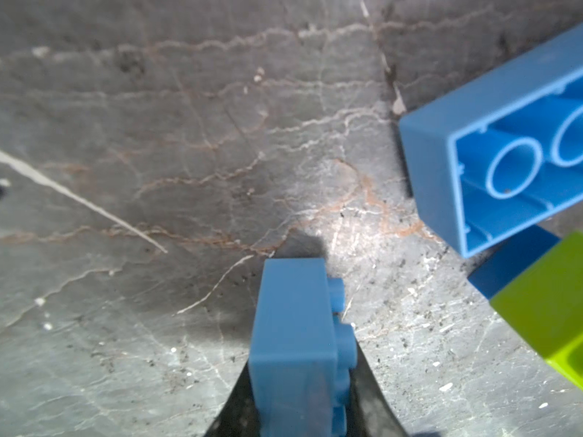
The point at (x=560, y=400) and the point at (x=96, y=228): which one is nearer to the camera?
point at (x=96, y=228)

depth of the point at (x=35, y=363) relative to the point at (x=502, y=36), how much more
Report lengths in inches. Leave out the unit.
1.1

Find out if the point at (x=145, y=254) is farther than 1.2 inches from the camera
yep

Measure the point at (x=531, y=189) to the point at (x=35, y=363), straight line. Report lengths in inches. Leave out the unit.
6.1

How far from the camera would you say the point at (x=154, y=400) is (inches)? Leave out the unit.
4.1

